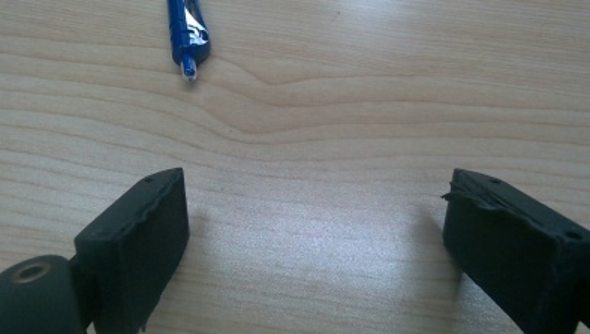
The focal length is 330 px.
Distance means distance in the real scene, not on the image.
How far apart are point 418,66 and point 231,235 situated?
103 millimetres

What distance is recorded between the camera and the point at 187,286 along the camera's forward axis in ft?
0.314

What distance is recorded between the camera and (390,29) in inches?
5.83

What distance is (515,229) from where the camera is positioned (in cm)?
6.5

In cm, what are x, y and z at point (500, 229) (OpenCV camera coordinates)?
(4.4, 1.3, 6.9)

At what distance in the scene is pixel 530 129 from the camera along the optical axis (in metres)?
0.125

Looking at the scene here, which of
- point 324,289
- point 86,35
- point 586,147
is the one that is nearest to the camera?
point 324,289

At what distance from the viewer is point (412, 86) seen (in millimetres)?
133

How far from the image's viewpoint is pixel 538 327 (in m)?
0.063

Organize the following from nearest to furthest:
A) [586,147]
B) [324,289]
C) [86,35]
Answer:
[324,289] < [586,147] < [86,35]

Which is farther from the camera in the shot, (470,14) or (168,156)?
(470,14)

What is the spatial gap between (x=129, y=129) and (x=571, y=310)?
0.134 meters

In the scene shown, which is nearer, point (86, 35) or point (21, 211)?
point (21, 211)

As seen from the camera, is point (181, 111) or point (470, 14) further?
point (470, 14)

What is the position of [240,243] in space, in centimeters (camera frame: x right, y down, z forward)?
(-1.7, 2.4, 10.2)

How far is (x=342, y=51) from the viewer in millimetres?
141

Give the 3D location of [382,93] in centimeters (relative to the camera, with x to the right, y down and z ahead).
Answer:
(3.5, -2.9, 13.1)

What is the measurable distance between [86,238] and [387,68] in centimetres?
12.3

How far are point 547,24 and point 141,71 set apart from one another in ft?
0.599

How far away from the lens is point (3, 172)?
11.0 centimetres

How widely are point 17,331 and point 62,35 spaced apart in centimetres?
14.6

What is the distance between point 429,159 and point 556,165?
0.150 feet

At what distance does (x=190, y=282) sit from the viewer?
0.316ft
